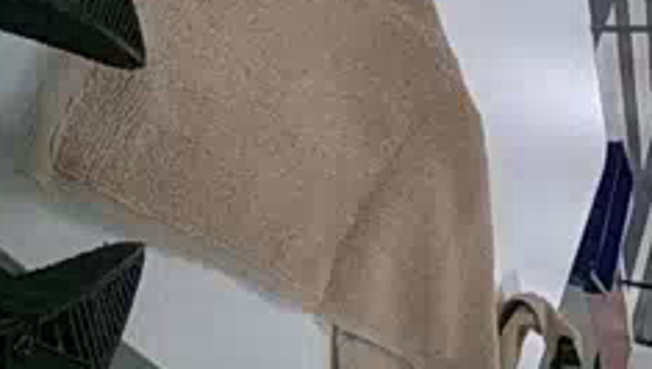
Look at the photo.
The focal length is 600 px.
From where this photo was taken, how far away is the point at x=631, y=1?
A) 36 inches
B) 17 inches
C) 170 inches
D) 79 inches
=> C
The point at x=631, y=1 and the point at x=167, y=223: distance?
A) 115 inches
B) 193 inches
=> B
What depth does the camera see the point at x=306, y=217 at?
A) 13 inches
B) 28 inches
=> A
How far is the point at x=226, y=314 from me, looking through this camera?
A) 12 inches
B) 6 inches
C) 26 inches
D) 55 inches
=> A
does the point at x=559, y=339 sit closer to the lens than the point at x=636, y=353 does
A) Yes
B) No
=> A
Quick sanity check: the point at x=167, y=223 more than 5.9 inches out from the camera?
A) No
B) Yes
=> B
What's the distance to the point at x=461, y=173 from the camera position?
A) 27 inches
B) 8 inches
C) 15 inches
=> C
